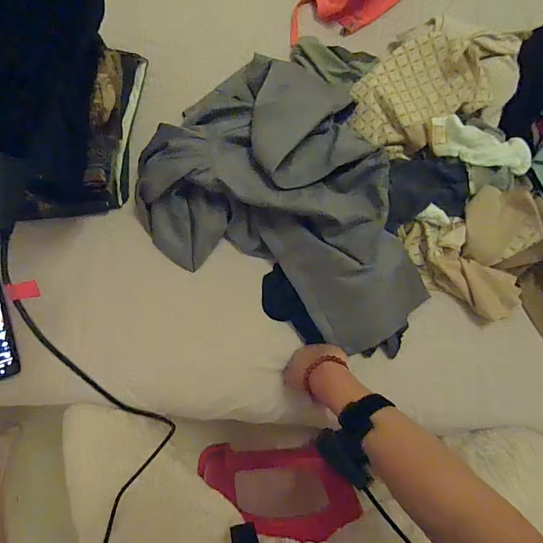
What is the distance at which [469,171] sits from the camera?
602 mm

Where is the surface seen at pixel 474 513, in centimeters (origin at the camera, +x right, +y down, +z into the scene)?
(16.8, 20.4, 32.8)

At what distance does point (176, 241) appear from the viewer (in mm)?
568

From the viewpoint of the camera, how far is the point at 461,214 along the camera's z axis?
1.974ft

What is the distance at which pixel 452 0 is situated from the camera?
45.89 inches

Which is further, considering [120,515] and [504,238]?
[504,238]

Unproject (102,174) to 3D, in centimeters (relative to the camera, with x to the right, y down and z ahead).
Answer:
(-25.5, -14.6, 51.3)

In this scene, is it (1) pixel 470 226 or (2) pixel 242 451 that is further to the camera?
(2) pixel 242 451

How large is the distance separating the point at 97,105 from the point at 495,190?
1.998 ft

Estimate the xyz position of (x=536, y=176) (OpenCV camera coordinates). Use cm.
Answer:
(42.1, -15.4, 63.2)

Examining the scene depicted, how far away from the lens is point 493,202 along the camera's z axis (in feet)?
1.928

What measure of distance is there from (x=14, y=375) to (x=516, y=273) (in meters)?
0.806

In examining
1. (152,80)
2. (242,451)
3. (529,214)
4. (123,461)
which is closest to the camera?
(123,461)

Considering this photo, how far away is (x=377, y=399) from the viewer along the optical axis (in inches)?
16.96

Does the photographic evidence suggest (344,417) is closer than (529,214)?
Yes

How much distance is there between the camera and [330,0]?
2.237 ft

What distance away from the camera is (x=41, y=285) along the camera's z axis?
528 millimetres

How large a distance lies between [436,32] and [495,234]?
0.335m

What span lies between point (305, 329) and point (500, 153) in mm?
414

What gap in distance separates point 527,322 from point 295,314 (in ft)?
1.208

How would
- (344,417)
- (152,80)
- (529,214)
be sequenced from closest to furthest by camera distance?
1. (344,417)
2. (529,214)
3. (152,80)

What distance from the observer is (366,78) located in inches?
24.43

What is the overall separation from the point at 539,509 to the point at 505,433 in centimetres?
10.0
